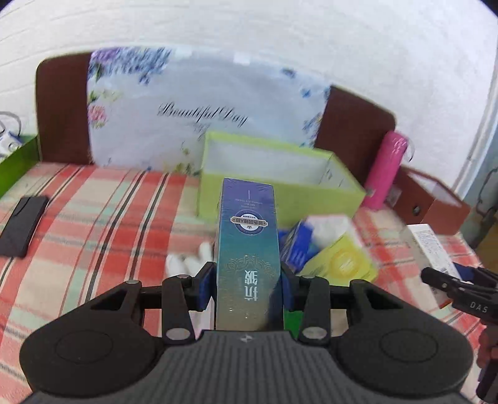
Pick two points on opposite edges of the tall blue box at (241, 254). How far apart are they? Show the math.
Physical span ≈ 3.8 cm
Edge pixels: (217, 254), (279, 254)
Apparent span = 279 - 217 = 62 px
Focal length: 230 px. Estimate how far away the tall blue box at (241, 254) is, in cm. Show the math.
Depth = focal length * physical span / apparent span = 230 * 3.8 / 62 = 14.1 cm
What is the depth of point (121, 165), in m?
0.447
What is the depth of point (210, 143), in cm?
44.4
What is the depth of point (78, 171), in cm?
40.1
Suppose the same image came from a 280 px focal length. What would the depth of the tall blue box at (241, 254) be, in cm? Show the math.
Depth = focal length * physical span / apparent span = 280 * 3.8 / 62 = 17.2 cm
